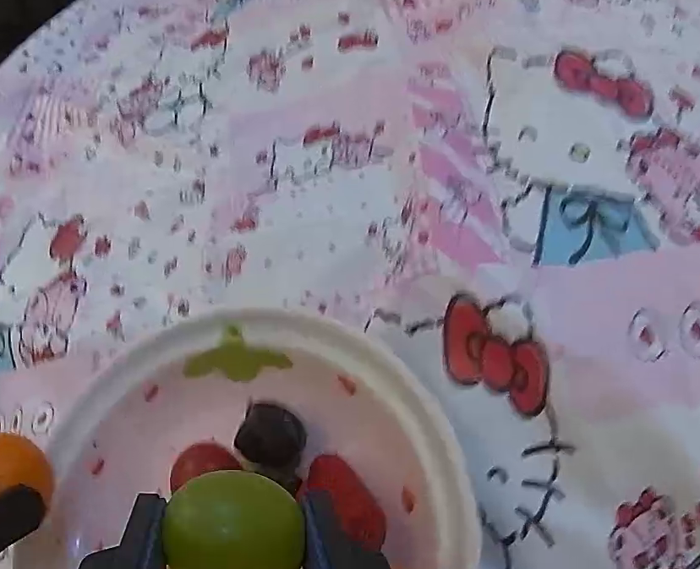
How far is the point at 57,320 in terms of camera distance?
10.03 inches

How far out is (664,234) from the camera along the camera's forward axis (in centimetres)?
17.6

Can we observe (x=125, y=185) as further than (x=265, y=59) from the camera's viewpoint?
No

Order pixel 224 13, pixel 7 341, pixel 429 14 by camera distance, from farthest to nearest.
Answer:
pixel 224 13 → pixel 429 14 → pixel 7 341

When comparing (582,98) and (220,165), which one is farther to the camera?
(220,165)

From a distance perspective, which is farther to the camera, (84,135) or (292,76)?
(84,135)

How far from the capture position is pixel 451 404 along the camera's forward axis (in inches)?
7.03

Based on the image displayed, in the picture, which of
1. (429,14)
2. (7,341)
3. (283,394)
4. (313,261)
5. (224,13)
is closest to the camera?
(283,394)

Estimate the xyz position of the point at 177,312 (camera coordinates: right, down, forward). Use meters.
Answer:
(-0.082, 0.012, 0.240)

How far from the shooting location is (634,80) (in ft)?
0.722

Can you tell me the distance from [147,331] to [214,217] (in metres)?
0.071

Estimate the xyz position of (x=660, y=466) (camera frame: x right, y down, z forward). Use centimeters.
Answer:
(10.3, 5.1, 13.9)

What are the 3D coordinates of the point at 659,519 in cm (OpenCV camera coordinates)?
(10.4, 6.6, 13.3)

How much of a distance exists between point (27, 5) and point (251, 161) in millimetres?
692

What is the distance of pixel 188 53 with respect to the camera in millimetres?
392

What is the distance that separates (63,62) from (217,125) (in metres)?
0.261

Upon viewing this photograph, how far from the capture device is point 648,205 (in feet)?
0.607

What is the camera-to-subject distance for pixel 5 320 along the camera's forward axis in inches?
10.60

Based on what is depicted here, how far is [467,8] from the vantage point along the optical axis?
0.294 metres

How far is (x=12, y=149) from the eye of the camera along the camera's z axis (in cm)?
37.3

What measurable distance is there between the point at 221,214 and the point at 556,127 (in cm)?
17.4

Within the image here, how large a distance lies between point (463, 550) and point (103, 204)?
29.3 centimetres

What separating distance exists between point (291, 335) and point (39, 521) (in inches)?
4.85
